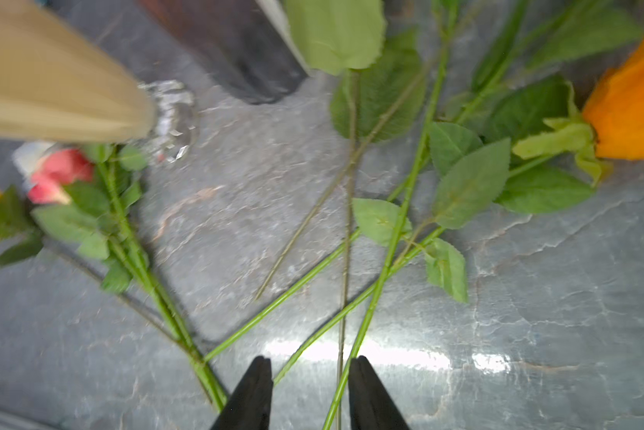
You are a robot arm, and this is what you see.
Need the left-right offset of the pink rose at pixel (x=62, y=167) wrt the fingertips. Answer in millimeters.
279mm to the left
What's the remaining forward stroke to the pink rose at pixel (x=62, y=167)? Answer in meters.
0.224m
